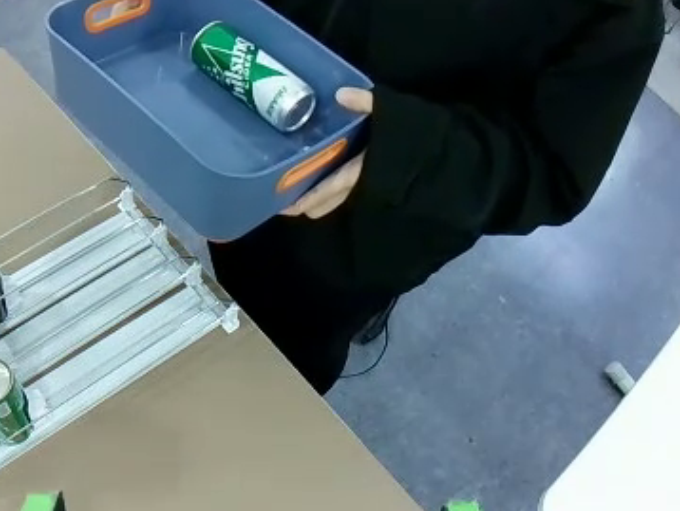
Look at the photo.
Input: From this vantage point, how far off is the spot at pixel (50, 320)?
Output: Around 776 mm.
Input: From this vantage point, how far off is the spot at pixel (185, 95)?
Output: Around 680 mm.
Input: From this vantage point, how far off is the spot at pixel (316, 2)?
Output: Around 680 mm.
